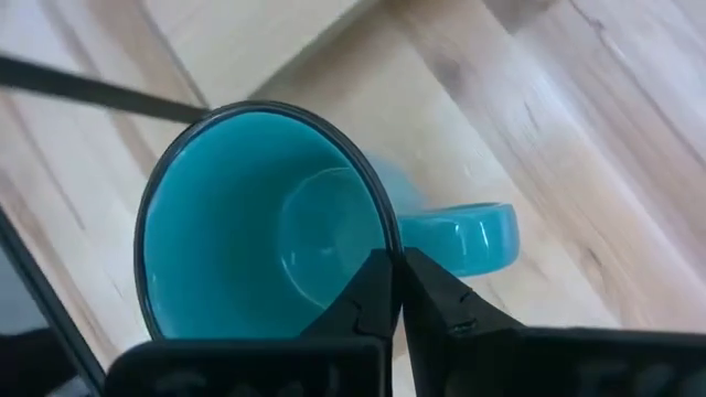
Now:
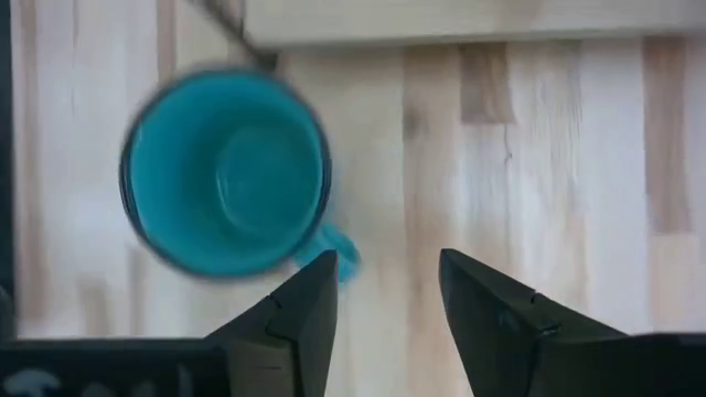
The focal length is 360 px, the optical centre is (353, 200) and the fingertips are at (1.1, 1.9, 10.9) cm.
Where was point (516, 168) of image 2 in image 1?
[619, 34]
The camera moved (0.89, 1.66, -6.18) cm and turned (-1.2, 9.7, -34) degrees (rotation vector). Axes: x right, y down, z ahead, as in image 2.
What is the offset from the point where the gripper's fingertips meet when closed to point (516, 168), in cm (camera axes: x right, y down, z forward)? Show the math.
In image 1: (619, 34)
Lens distortion: small
With the camera's turn undone = (619, 34) rotated by (1.2, -9.7, 34) degrees = (580, 187)
Shift in x = 580 - 516 = 64 px
Pixels from centre = 580 - 353 = 227 px
Depth = (focal length * move right - pixels from centre * move ahead) / shift = (360 * 0.89 - 227 * (-6.18)) / 64 = (320.4 - (-1402.86)) / 64 = 1723.26 / 64 = 26.9 cm
Right of the camera = (x - centre x) * depth / focal length = (516 - 353) * 26.9 / 360 = 12.2 cm
Down from the camera = (y - centre y) * depth / focal length = (168 - 200) * 26.9 / 360 = -2.4 cm
From the fingertips = (right, down, depth) - fingertips = (12.2, -2.4, 26.9) - (1.1, 1.9, 10.9) = (11.1, -4.3, 16.0) cm
If I closed now, would that point be between the fingertips? no
